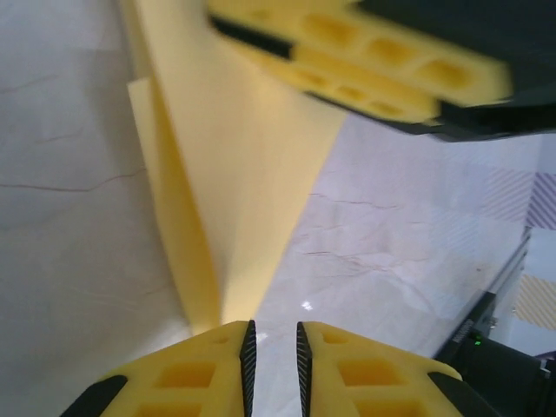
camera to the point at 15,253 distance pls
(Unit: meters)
0.069 m
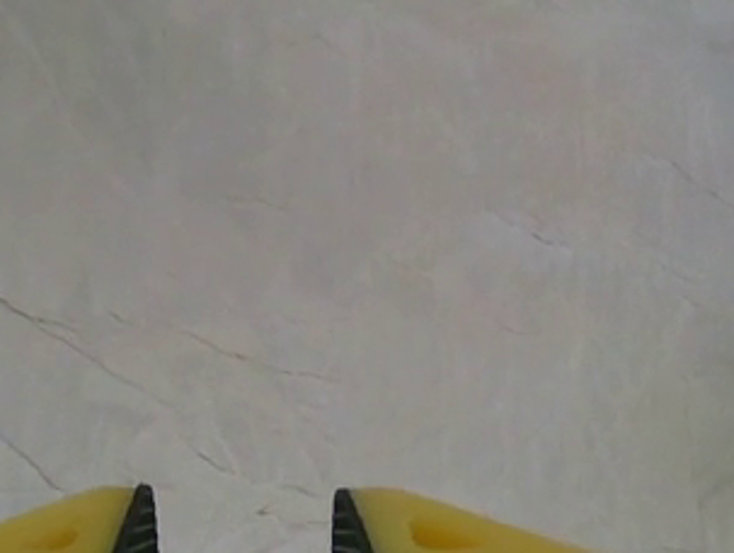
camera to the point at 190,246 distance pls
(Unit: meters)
0.203 m
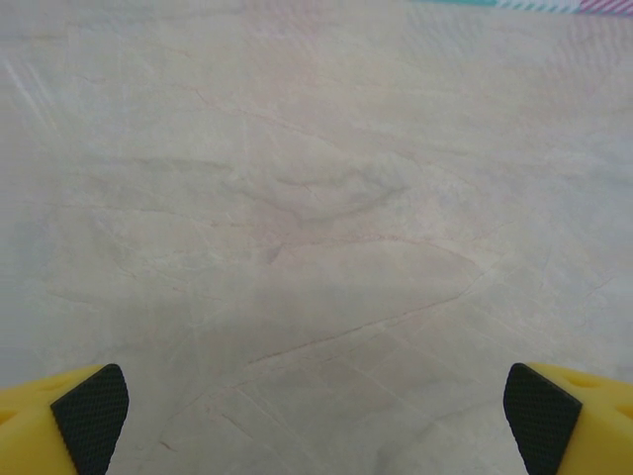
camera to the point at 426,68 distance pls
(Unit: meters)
0.291 m
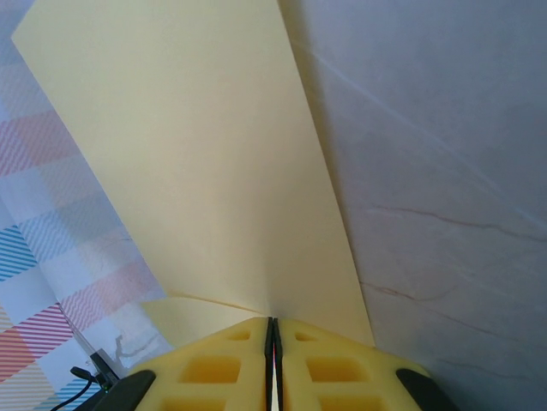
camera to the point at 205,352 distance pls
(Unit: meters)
0.069 m
